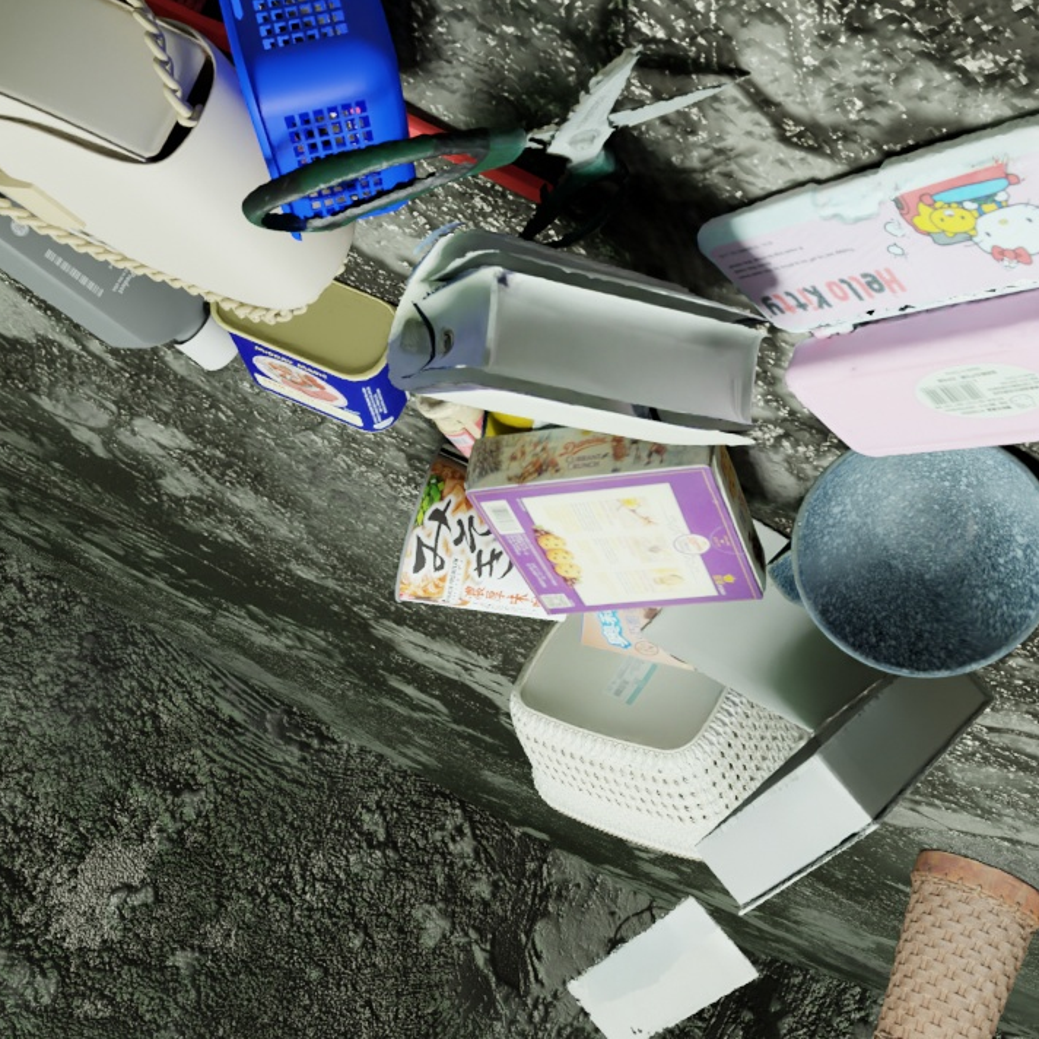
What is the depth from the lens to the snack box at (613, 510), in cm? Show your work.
Opposite edges: (476, 511), (741, 492)
True size across the line of sight ≈ 15.8 cm
Size in the image = sqrt((741 - 476)^2 + (511 - 492)^2) = 266 px
Focal length ≈ 1340 px
Distance = focal length * true size / size in the image = 1340 * 15.8 / 266 = 79.6 cm
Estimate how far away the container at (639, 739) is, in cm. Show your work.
Opposite edges: (514, 684), (745, 799)
True size across the line of sight ≈ 22.0 cm
Size in the image = sqrt((745 - 514)^2 + (799 - 684)^2) = 258 px
Distance = focal length * true size / size in the image = 1340 * 22.0 / 258 = 114.3 cm
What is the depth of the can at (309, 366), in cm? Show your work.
Opposite edges: (212, 314), (393, 314)
True size across the line of sight ≈ 11.6 cm
Size in the image = 393 - 212 = 181 px
Distance = focal length * true size / size in the image = 1340 * 11.6 / 181 = 85.9 cm
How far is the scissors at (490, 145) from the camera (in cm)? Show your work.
Opposite edges: (297, 232), (736, 78)
True size across the line of sight ≈ 18.7 cm
Size in the image = sqrt((736 - 297)^2 + (232 - 78)^2) = 465 px
Distance = focal length * true size / size in the image = 1340 * 18.7 / 465 = 53.9 cm
